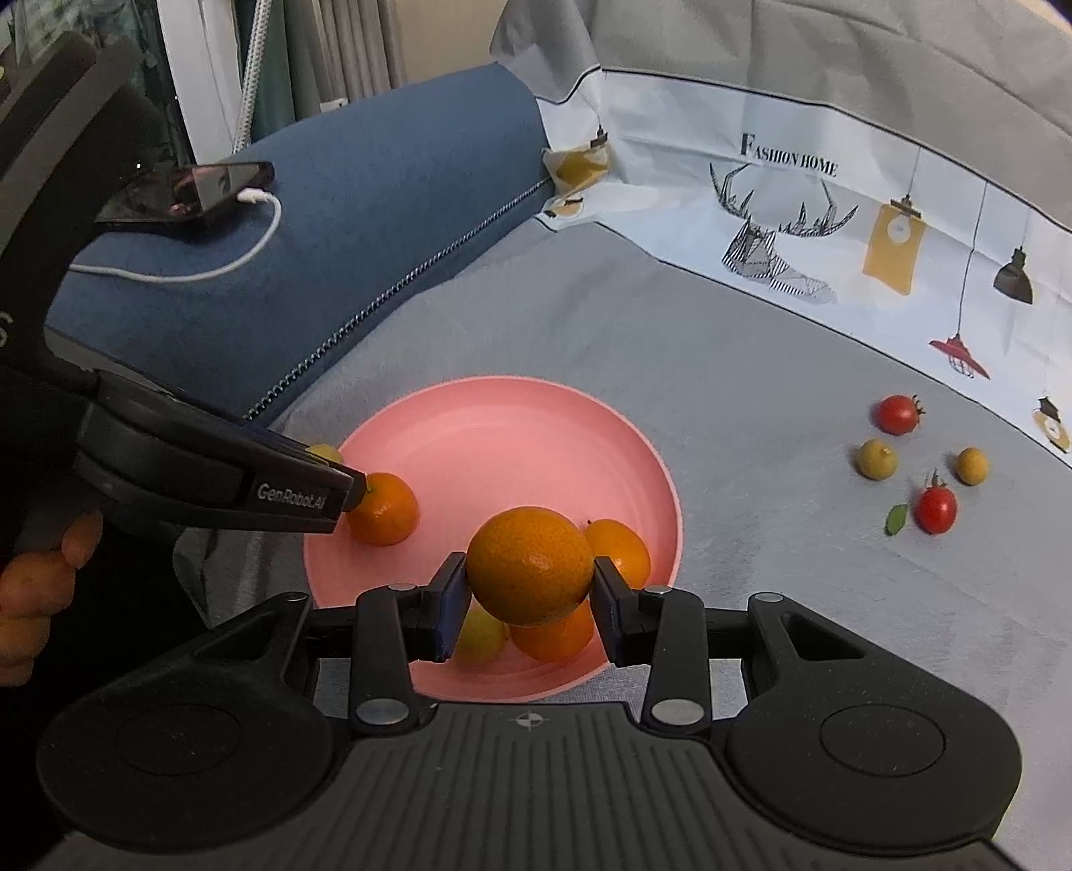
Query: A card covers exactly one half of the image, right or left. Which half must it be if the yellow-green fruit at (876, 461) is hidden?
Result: right
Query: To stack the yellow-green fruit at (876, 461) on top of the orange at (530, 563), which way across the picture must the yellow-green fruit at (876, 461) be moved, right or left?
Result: left
